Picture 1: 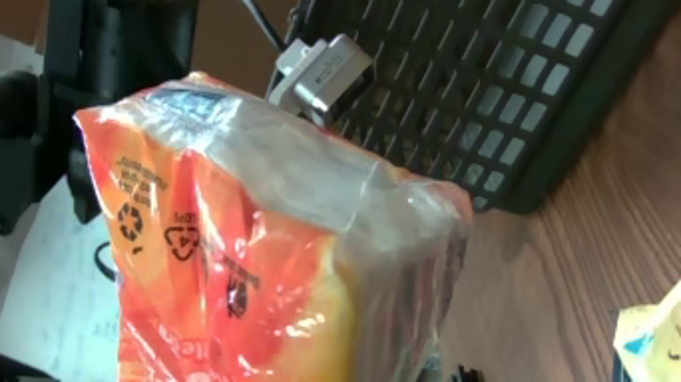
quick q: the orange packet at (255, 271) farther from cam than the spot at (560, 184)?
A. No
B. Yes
A
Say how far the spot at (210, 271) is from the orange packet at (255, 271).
1.0cm
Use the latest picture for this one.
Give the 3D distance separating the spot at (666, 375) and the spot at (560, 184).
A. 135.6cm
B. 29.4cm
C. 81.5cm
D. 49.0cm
B
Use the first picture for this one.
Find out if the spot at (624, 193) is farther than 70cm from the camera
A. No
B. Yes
A
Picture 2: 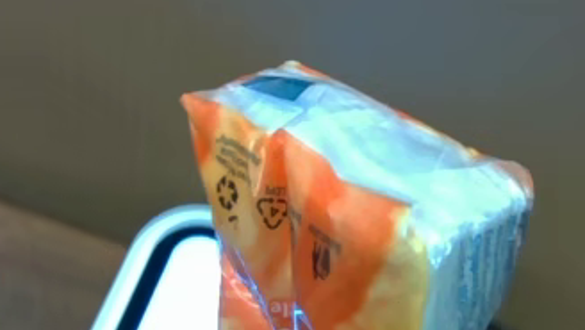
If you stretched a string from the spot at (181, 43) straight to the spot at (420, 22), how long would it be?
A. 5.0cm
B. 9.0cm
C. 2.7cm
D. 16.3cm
B
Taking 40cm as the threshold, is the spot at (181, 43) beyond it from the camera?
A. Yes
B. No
B
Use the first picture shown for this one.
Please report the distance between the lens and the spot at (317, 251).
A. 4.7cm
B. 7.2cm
B
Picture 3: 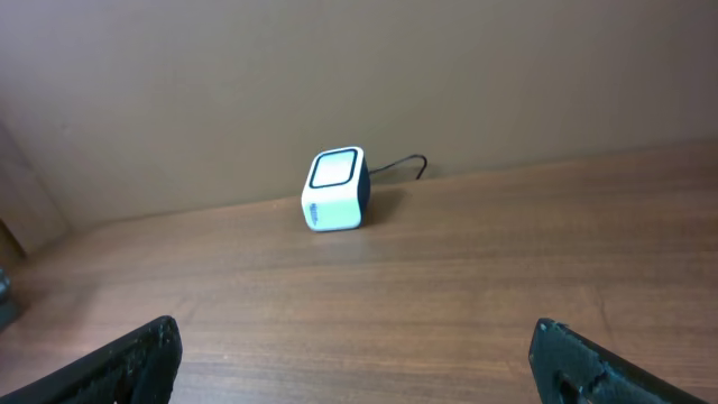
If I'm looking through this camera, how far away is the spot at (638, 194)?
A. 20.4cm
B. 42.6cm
B
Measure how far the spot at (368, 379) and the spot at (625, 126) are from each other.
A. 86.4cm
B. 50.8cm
B
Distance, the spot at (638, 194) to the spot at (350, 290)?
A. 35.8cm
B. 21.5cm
A
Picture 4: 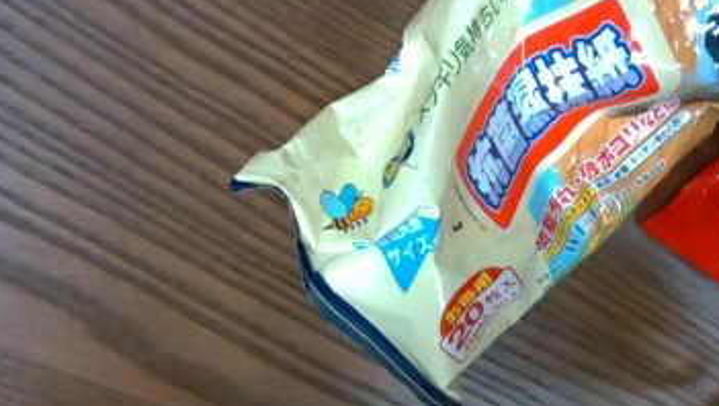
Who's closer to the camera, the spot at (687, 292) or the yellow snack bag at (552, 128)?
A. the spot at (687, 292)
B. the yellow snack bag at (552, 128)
B
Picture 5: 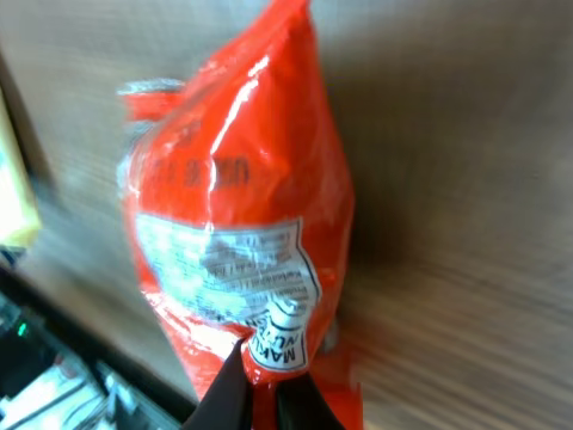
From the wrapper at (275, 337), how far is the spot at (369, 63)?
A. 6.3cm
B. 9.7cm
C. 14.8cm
A
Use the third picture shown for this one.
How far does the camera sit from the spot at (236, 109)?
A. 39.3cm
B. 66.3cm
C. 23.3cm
B
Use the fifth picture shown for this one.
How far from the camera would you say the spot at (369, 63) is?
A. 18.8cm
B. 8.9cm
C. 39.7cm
B
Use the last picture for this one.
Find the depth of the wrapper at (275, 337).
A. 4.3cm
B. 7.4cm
B
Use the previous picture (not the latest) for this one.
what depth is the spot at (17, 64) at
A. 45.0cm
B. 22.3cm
B
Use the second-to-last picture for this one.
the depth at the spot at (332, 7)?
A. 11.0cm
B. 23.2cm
B
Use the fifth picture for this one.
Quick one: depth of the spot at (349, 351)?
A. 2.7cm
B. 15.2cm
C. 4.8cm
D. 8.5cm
B
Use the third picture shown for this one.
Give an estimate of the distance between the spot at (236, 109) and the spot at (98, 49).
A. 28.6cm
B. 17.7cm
A
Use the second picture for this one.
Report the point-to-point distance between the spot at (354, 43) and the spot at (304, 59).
2.0cm
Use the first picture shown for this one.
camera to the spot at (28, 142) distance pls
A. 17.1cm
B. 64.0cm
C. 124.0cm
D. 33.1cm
D
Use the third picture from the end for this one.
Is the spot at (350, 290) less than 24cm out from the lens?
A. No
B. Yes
A
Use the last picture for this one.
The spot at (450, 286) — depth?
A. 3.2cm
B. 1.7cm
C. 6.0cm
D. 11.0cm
D
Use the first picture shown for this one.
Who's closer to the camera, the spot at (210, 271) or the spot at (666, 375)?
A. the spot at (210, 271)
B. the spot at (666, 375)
A
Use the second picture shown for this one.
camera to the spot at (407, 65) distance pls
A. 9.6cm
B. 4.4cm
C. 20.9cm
C
